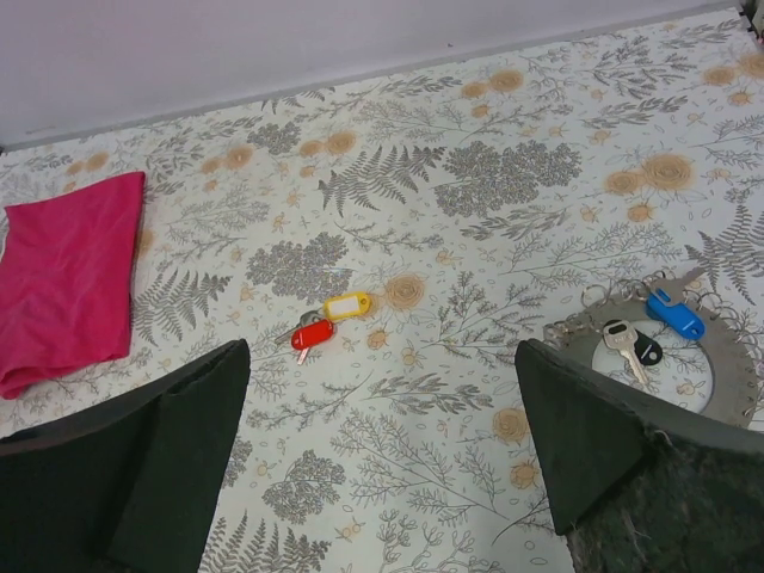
Question: Is the yellow-orange key at 356,303 positioned less than 10 cm from the arm's fingertips?
Answer: no

